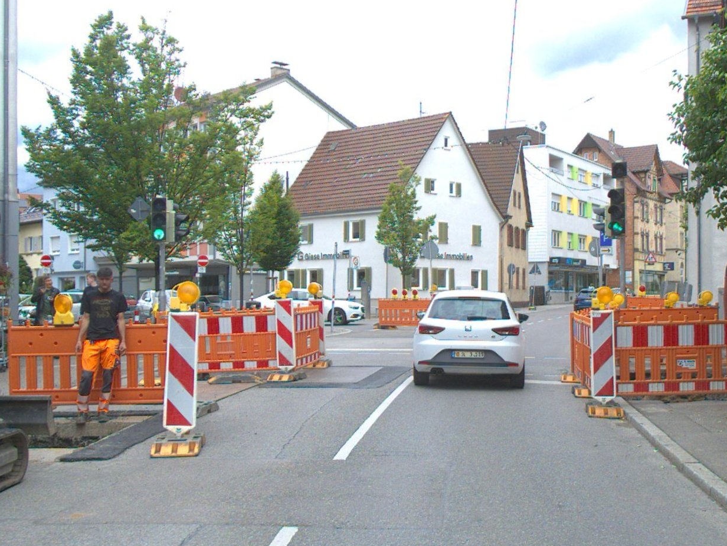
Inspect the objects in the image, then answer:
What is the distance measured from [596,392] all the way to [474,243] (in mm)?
44314

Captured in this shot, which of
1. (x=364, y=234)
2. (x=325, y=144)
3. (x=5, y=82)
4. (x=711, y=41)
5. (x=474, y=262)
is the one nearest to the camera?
(x=711, y=41)

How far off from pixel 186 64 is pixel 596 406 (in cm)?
1614

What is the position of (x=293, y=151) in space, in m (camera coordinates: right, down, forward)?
(-4.32, -7.18, 59.57)

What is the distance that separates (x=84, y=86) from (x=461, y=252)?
3245 cm

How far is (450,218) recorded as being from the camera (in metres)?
54.4

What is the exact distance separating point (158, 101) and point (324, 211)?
3002 centimetres

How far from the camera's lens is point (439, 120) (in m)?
54.4

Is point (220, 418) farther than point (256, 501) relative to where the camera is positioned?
Yes

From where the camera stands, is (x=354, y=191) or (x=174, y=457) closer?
(x=174, y=457)

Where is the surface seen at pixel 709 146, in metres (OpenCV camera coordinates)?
(4.61, -1.61, 12.50)

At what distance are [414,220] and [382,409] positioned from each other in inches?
1600

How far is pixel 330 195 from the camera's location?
2202 inches

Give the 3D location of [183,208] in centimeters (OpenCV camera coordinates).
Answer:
(-463, -158, 2501)

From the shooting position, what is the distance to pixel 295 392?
13.8 metres

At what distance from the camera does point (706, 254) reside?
35797 millimetres

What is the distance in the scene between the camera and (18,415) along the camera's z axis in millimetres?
8262

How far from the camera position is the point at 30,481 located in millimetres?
7857

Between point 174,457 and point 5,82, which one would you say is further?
point 5,82

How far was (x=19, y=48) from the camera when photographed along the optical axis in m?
23.6

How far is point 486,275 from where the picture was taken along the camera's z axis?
56.4m

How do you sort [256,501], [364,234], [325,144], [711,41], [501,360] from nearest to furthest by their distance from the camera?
[256,501], [711,41], [501,360], [364,234], [325,144]

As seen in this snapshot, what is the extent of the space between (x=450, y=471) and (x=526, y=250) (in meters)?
62.6
